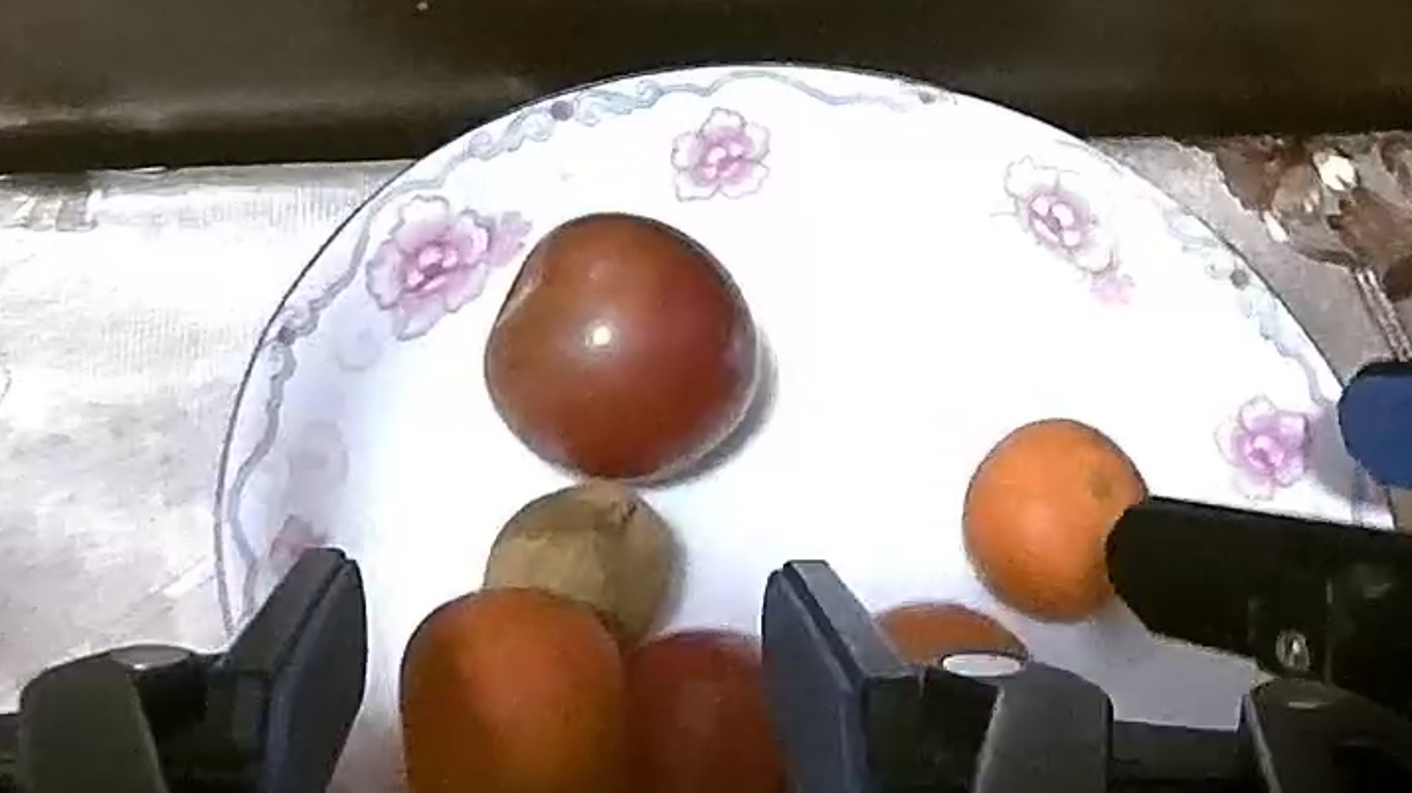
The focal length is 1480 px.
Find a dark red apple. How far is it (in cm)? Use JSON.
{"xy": [617, 345], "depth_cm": 21.8}
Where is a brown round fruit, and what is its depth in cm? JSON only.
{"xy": [580, 548], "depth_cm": 20.4}
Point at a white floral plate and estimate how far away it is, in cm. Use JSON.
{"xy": [971, 260], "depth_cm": 26.4}
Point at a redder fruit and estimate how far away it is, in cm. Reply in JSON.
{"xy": [703, 724], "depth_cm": 18.4}
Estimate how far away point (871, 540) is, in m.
0.234
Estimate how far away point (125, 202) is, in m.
0.276
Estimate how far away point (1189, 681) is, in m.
0.211
